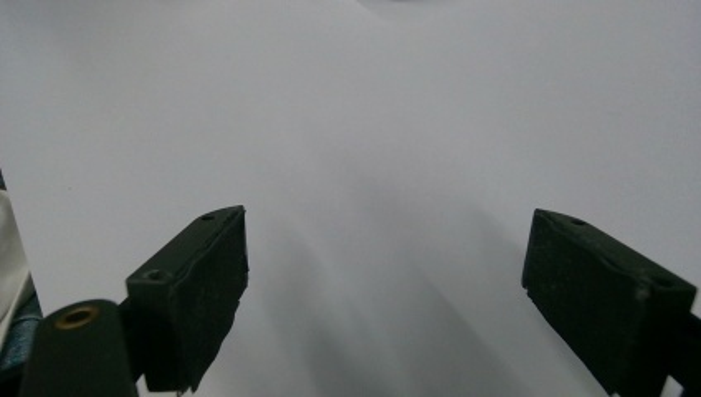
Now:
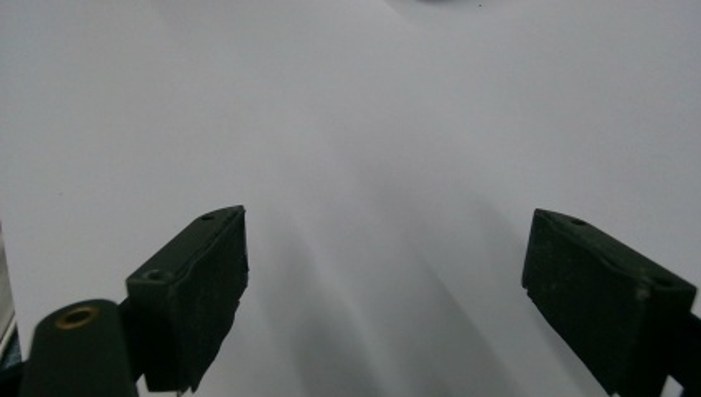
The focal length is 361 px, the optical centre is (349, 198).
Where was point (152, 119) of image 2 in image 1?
[149, 116]
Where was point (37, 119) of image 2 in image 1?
[39, 124]
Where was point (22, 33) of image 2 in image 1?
[18, 49]
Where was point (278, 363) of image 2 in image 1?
[284, 315]
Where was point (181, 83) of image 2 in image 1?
[173, 82]
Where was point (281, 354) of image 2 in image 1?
[286, 308]
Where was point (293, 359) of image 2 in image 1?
[297, 311]
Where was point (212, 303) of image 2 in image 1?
on the gripper
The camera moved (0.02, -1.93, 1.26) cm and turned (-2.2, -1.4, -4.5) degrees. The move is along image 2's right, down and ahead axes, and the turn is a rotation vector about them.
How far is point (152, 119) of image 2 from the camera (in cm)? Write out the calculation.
Same point in image 1: (149, 116)
Lens distortion: small
Corrected for the turn = (149, 116) rotated by (2.2, 1.4, 4.5) degrees = (166, 87)
Shift in y = 87 - 119 = -32 px
Pixels from centre = 87 - 198 = -111 px
Depth = (focal length * move down - pixels from centre * move ahead) / shift = (361 * (-1.93) - (-111) * 1.26) / (-32) = (-696.73 - (-139.86)) / (-32) = -556.87 / (-32) = 17.4 cm
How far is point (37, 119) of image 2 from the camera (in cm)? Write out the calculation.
Same point in image 1: (39, 124)
Lens distortion: small
Corrected for the turn = (39, 124) rotated by (2.2, 1.4, 4.5) degrees = (58, 87)
Shift in y = 87 - 119 = -32 px
Pixels from centre = 87 - 198 = -111 px
Depth = (focal length * move down - pixels from centre * move ahead) / shift = (361 * (-1.93) - (-111) * 1.26) / (-32) = (-696.73 - (-139.86)) / (-32) = -556.87 / (-32) = 17.4 cm
